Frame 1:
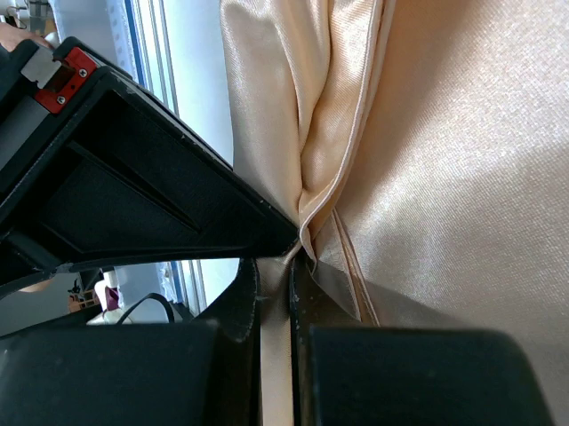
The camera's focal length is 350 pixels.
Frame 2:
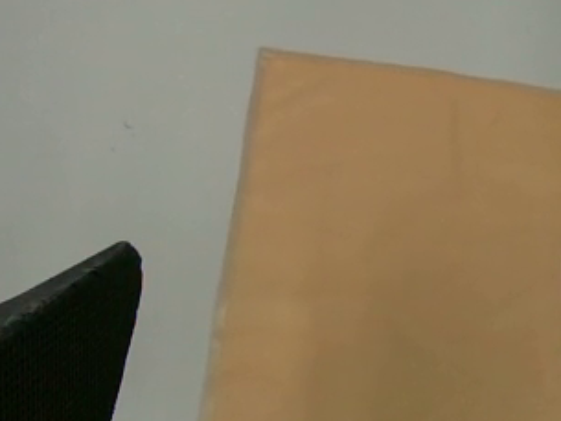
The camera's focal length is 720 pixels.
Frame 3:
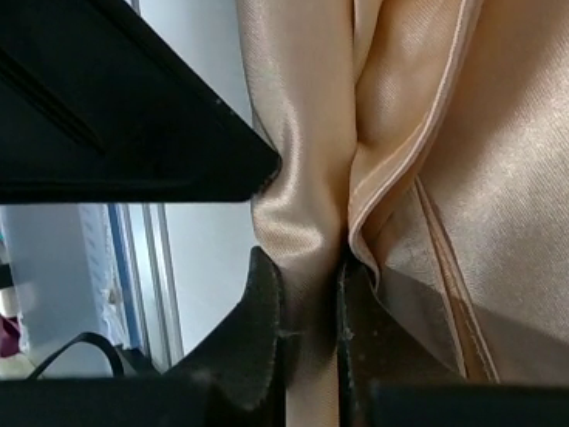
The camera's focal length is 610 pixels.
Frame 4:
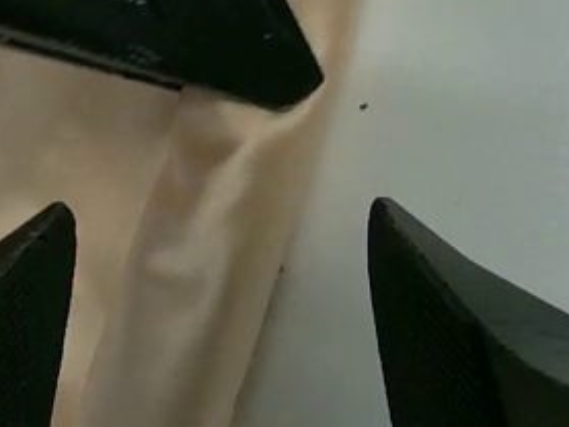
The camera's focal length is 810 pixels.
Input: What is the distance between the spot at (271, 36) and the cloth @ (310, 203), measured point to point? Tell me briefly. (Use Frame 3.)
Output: My estimate is 37 mm.
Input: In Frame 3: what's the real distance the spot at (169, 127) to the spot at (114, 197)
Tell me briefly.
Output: Around 18 mm.
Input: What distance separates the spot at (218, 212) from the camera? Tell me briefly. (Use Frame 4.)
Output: Maybe 167 mm.
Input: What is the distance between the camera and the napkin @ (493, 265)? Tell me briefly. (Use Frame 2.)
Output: 570 mm.
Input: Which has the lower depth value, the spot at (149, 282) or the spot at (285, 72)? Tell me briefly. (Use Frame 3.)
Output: Pretty sure it's the spot at (285, 72).
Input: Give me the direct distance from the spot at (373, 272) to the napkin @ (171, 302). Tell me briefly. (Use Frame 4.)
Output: Just about 45 mm.
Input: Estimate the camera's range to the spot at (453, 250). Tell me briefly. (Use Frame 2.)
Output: I'd estimate 573 mm.
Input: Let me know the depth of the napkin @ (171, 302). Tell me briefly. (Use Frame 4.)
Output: Looks like 170 mm.
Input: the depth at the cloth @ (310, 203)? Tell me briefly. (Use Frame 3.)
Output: Its depth is about 131 mm.
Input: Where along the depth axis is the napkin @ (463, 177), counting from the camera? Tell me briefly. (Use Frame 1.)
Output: About 87 mm.
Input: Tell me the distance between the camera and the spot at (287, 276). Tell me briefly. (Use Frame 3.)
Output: It's about 130 mm away.
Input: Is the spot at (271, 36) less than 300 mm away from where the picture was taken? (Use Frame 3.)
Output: yes
